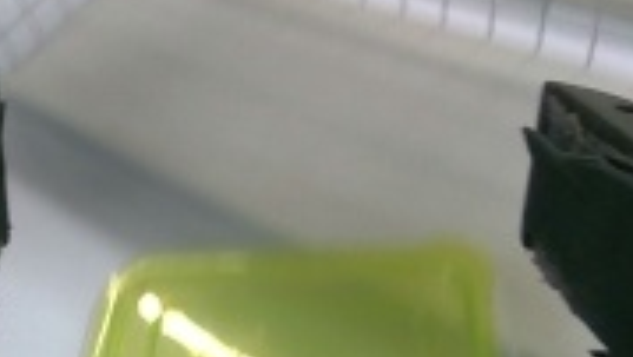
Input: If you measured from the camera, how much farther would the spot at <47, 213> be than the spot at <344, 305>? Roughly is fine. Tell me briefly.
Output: Around 4 inches, I think.
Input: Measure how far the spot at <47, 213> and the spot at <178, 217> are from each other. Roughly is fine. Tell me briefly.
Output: I get 3 inches.
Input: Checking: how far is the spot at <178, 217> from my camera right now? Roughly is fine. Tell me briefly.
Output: I'd estimate 16 inches.
